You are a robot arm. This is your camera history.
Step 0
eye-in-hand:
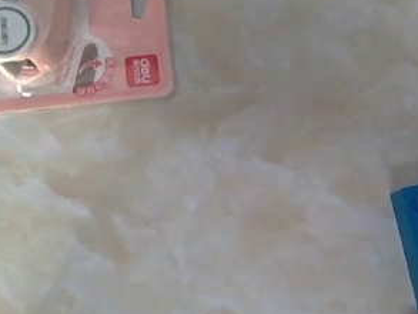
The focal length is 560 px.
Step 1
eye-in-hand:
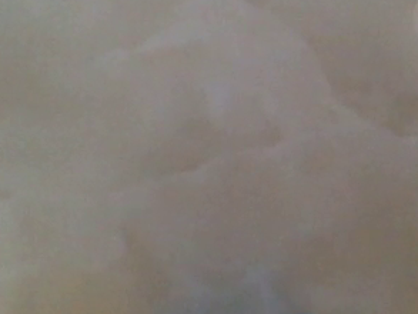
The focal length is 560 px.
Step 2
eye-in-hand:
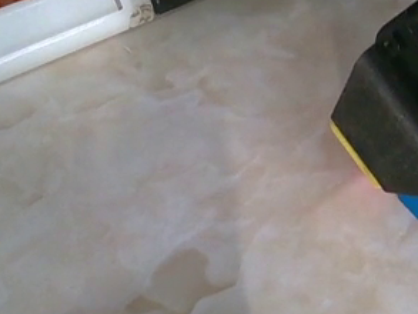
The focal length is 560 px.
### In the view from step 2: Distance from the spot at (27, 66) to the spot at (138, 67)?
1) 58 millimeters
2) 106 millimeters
1) 58 millimeters

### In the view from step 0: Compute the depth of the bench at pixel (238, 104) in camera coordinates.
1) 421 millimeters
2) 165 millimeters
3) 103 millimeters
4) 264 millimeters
4) 264 millimeters

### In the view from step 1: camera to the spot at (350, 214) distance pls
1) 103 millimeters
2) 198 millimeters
1) 103 millimeters

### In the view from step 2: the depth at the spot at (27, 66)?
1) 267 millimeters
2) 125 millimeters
1) 267 millimeters

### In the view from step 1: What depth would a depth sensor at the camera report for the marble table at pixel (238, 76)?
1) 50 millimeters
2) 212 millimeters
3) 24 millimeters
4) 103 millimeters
4) 103 millimeters

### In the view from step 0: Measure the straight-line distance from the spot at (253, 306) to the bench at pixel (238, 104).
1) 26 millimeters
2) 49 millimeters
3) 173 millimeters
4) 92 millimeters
4) 92 millimeters

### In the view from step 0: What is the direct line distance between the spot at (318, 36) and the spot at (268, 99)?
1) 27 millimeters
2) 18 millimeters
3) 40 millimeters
3) 40 millimeters

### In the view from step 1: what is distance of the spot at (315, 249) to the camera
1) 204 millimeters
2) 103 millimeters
2) 103 millimeters

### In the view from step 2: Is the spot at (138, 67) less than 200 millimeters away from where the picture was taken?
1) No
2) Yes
1) No

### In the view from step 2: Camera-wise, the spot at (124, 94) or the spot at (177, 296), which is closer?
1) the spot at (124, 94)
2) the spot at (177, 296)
2) the spot at (177, 296)

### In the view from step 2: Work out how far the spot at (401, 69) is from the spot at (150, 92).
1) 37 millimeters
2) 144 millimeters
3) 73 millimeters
2) 144 millimeters

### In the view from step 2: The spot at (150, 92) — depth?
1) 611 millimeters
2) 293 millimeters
2) 293 millimeters

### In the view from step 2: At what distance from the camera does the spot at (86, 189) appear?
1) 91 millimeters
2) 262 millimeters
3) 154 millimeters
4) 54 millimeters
2) 262 millimeters

